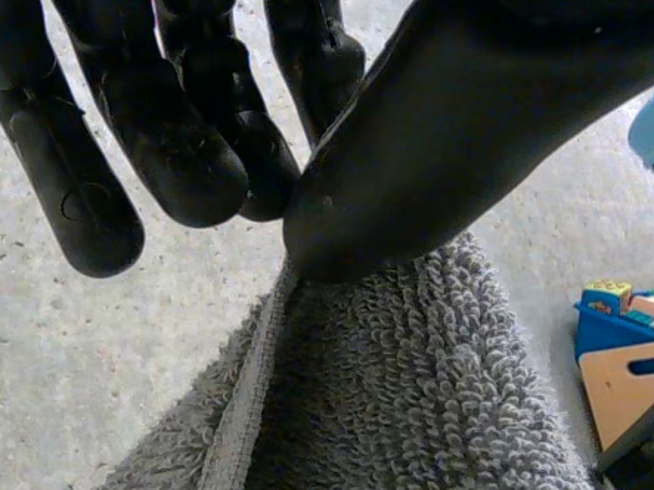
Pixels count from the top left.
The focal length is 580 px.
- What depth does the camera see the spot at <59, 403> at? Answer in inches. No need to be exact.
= 24
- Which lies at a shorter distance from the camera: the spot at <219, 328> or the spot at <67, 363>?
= spot at <67, 363>
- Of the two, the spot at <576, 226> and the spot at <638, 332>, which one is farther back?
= spot at <576, 226>
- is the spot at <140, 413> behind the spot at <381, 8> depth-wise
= no
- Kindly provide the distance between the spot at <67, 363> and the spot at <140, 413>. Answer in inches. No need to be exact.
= 4
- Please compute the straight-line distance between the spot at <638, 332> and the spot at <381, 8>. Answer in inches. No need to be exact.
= 33
